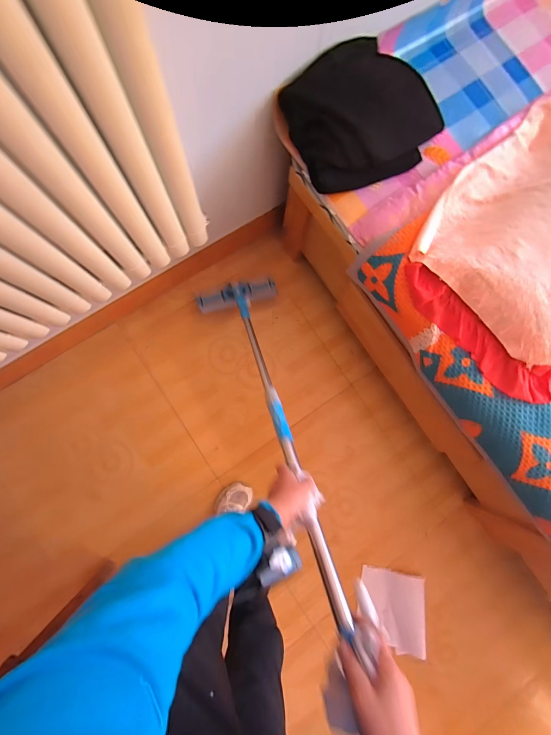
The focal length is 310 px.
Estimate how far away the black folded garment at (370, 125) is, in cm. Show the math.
Opposite edges: (292, 152), (425, 82)
True size ≈ 35.8 cm
Apparent size = sqrt((425 - 292)^2 + (152 - 82)^2) = 150 px
Distance from the camera = focal length * true size / apparent size = 310 * 35.8 / 150 = 74.0 cm
